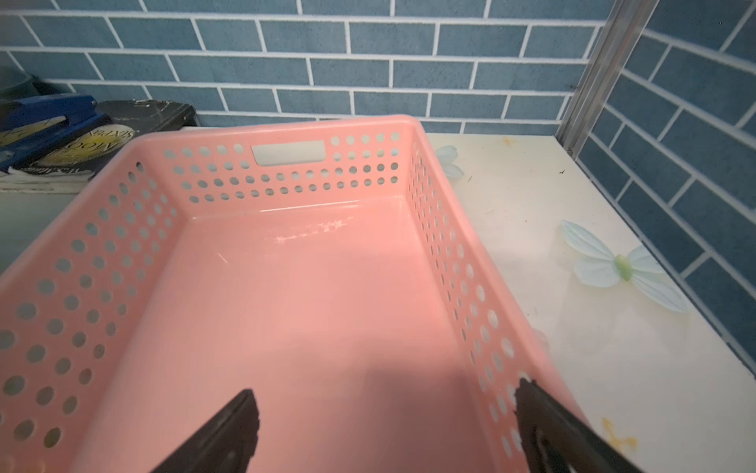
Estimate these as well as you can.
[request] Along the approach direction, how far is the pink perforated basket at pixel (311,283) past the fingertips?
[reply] Approx. 132 mm
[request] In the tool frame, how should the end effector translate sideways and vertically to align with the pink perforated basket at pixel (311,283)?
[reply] Left: 64 mm; down: 45 mm
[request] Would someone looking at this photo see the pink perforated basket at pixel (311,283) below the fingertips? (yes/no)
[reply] No
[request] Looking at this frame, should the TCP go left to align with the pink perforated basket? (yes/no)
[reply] Yes
